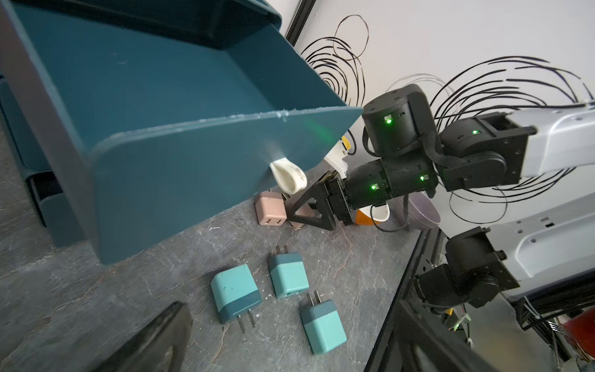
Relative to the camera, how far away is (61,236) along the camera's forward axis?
186 mm

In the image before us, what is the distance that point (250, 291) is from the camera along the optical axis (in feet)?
0.785

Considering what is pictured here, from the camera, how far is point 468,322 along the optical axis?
1.515 ft

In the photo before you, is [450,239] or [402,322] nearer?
[402,322]

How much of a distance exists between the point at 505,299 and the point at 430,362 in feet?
2.564

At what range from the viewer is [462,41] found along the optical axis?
0.546 meters

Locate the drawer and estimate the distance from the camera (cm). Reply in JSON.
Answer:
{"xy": [183, 176], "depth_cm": 7.9}

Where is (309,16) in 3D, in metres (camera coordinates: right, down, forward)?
(0.041, -0.547, 0.760)

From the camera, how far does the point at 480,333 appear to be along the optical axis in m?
0.459

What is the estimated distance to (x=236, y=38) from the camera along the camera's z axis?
9.47 inches

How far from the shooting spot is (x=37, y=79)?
0.060 metres

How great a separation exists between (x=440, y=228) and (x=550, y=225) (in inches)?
15.64

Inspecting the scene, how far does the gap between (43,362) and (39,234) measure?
0.103 metres

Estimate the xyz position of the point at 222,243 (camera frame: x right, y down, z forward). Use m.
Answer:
(-0.098, 0.070, 0.284)

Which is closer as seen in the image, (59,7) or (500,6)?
(59,7)

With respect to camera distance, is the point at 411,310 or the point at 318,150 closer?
the point at 411,310

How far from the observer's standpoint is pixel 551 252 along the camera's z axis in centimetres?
30.2

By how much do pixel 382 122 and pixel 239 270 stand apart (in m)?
0.225
